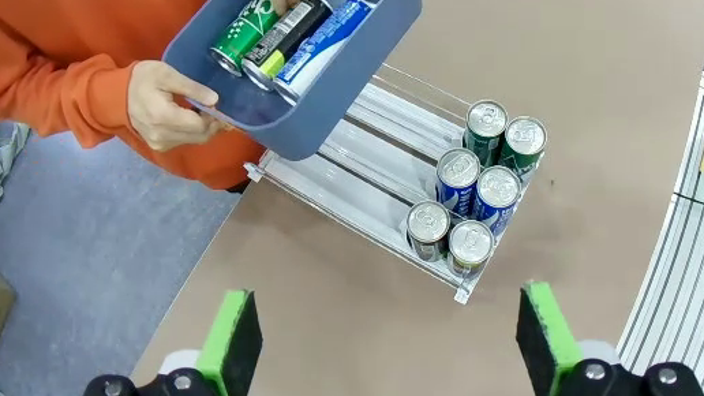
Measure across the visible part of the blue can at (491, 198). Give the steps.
Real size: about 4.7 cm
Opposite edges: (476, 192), (513, 207)
Size in pixels = sqrt((513 - 476)^2 + (207 - 192)^2) = 40 px
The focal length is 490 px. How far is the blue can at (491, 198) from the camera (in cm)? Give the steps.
Depth = focal length * real size / size in pixels = 490 * 4.7 / 40 = 57.6 cm
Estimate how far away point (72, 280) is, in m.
1.608
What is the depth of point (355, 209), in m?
0.707
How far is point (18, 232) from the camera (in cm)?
170.8
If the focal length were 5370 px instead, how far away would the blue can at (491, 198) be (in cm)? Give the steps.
Depth = focal length * real size / size in pixels = 5370 * 4.7 / 40 = 631.0 cm
